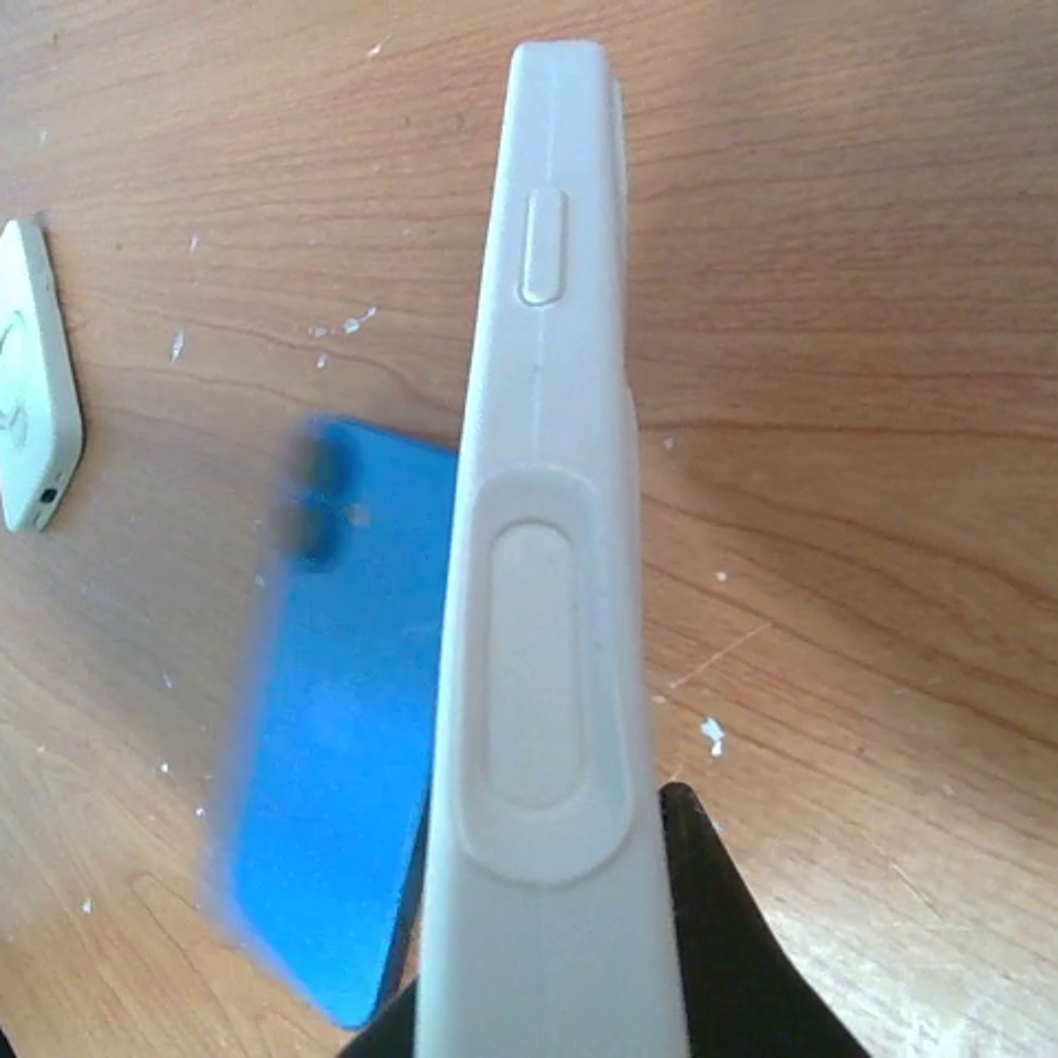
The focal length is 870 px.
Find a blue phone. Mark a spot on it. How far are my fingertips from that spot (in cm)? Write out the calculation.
Where the fingertips would meet: pixel (618, 818), depth ≈ 9.6 cm
Blue phone: pixel (320, 838), depth ≈ 21.9 cm
Ahead = object depth - fingertip depth = 21.9 - 9.6 = 12.3 cm
Right of the fingertips ≈ -7.4 cm
Down from the fingertips ≈ 4.8 cm
Total distance = √(ahead² + right² + down²) = √(12.3² + (-7.4)² + 4.8²) = 15.1 cm
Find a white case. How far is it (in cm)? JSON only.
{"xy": [549, 957], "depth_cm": 4.6}
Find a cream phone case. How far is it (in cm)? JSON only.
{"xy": [16, 320], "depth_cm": 40.2}
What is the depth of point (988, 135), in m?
0.132
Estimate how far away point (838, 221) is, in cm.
14.8
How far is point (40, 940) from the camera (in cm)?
37.0
